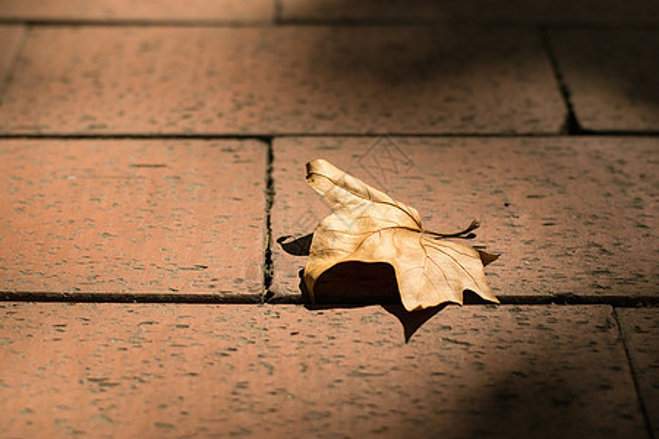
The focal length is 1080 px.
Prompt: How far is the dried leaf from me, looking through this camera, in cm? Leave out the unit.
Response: 37.5

